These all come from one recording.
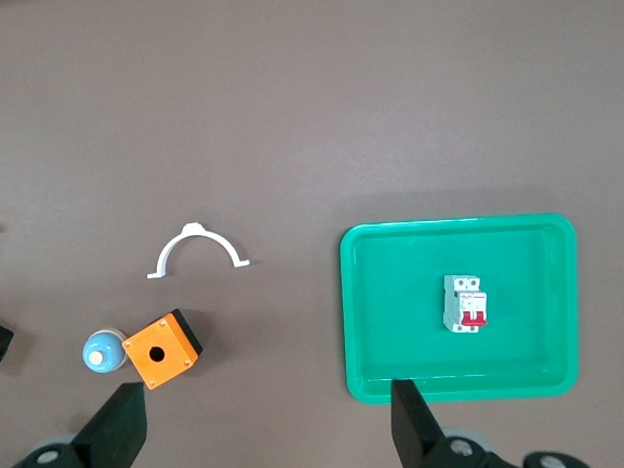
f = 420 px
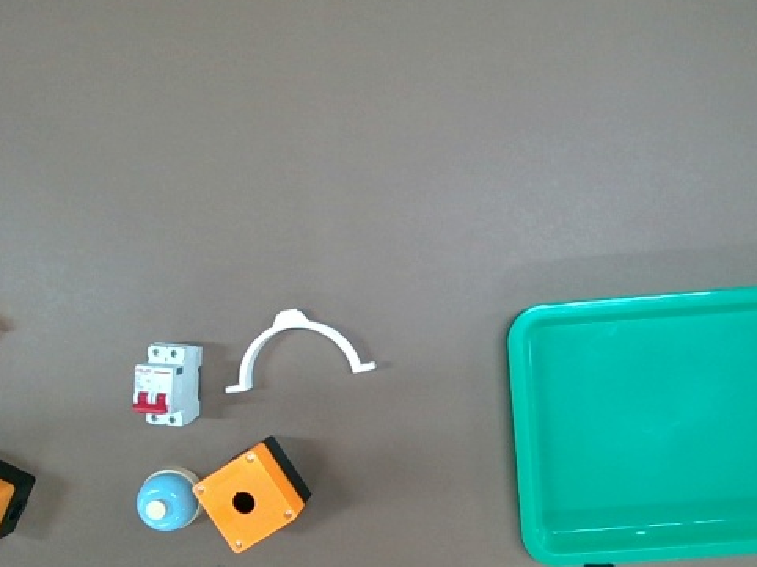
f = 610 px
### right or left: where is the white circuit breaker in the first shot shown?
right

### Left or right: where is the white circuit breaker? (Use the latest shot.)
left

